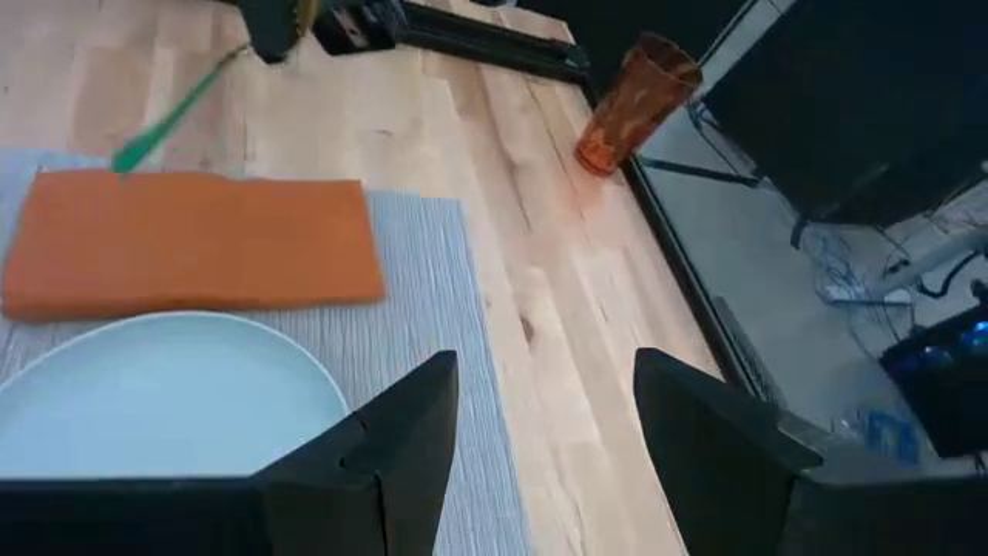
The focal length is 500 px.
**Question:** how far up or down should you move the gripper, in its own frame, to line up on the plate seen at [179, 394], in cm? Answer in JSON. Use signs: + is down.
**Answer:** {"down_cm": 12.3}

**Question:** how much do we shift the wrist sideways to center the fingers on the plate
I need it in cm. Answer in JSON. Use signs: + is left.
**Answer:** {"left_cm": 21.3}

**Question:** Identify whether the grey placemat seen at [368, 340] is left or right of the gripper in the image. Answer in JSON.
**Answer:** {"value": "left"}

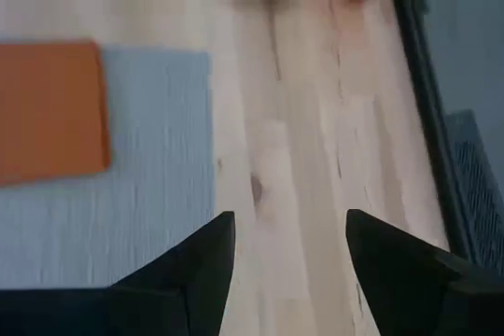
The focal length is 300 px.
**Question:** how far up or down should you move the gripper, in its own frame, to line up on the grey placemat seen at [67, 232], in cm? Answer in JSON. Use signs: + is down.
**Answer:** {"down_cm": 8.1}

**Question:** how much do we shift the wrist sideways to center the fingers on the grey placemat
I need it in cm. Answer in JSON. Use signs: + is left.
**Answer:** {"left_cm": 17.1}

